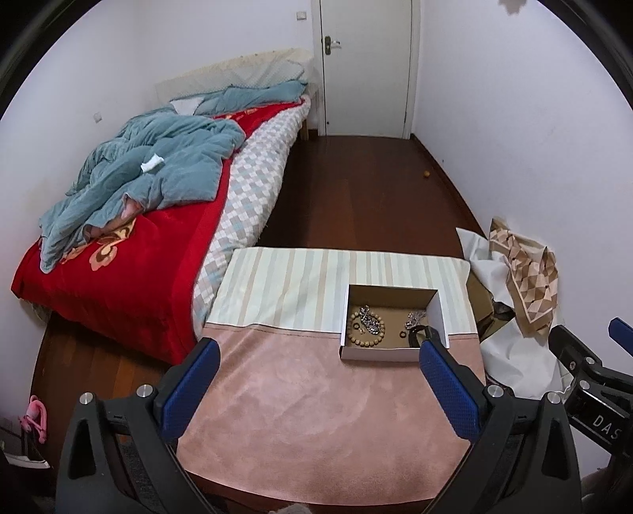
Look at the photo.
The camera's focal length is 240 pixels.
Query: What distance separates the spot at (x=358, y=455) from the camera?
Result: Looks like 0.302m.
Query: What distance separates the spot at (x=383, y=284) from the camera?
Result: Looks like 0.513m.
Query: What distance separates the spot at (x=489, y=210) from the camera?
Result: Looks like 1.051m.
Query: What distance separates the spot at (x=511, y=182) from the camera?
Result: Looks like 0.815m.
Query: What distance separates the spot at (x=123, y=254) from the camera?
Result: Looks like 0.528m.
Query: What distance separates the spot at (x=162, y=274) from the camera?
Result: Looks like 0.473m.
